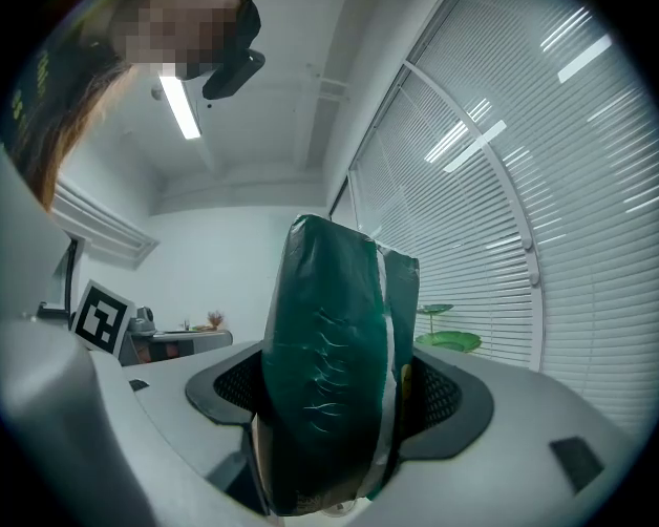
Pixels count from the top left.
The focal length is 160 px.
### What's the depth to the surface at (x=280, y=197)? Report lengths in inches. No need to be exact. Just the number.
96

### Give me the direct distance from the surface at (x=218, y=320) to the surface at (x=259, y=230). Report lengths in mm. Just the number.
1373

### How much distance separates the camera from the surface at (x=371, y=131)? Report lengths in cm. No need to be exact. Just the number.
111

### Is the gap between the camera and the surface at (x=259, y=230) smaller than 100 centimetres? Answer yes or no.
No

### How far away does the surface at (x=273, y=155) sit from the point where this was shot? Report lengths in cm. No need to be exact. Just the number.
250

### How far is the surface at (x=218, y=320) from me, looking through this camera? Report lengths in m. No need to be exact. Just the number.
1.75

